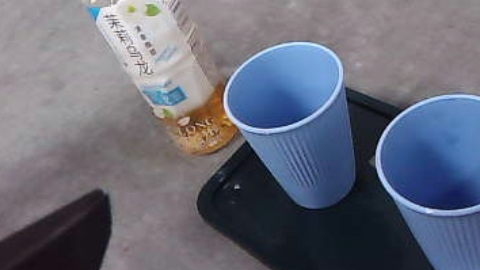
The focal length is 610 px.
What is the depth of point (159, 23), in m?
0.428
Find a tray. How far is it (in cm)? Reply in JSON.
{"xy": [350, 253], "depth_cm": 42.0}
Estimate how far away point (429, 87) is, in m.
0.517
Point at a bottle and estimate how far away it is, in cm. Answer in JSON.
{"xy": [133, 4], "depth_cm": 41.2}
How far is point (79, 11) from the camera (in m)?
0.751
